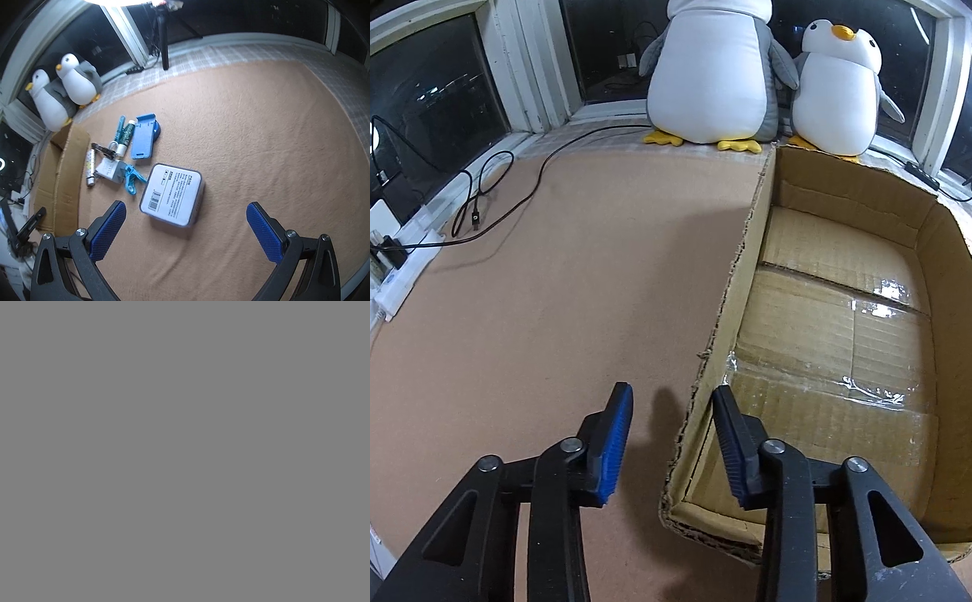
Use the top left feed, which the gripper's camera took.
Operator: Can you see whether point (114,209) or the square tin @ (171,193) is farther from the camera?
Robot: The square tin @ (171,193).
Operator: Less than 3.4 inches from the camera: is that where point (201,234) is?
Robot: No.
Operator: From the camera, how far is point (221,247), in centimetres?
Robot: Roughly 14.8 centimetres.
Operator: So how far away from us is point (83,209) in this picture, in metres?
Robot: Roughly 0.221 metres.
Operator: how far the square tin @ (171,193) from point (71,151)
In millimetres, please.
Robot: Roughly 237 millimetres.
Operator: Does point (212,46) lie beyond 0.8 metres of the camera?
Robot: No.
